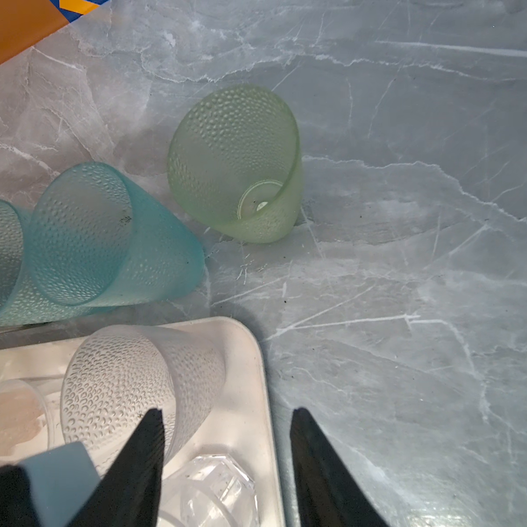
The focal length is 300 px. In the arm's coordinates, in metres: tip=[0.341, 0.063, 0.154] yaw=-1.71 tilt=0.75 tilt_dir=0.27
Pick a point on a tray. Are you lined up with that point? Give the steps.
Tray: pixel (234, 432)
Where the gripper would land, going straight down: (294, 363)
Offset right in the image: about -0.048 m
Offset up in the image: about -0.049 m
Image right, in the arm's axes = (cos(yaw), sin(yaw)) = (cos(-1.71), sin(-1.71)) = (-0.139, -0.990)
Image up, in the arm's axes = (-sin(yaw), cos(yaw)) = (0.990, -0.139)
Move = offset right * image right + offset up * image up = -0.048 * (-0.139, -0.990) + (-0.049) * (0.990, -0.139) = (-0.042, 0.054) m
Goal = tip + move = (0.341, 0.063) + (-0.042, 0.054) = (0.299, 0.117) m
Length of the move = sqrt((-0.042)^2 + 0.054^2) = 0.068 m
Lined up (within 0.02 m)? 0.068 >= 0.02, so no
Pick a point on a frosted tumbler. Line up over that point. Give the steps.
Frosted tumbler: pixel (222, 138)
Where the gripper would land, going straight down: (294, 363)
Offset right in the image: about -0.029 m
Offset up in the image: about 0.139 m
Image right, in the arm's axes = (cos(yaw), sin(yaw)) = (cos(-1.71), sin(-1.71)) = (-0.139, -0.990)
Image up, in the arm's axes = (-sin(yaw), cos(yaw)) = (0.990, -0.139)
Move = offset right * image right + offset up * image up = -0.029 * (-0.139, -0.990) + 0.139 * (0.990, -0.139) = (0.142, 0.009) m
Goal = tip + move = (0.341, 0.063) + (0.142, 0.009) = (0.483, 0.072) m
Length of the move = sqrt(0.142^2 + 0.009^2) = 0.142 m
Lined up before moving (within 0.02 m)? 0.142 >= 0.02, so no
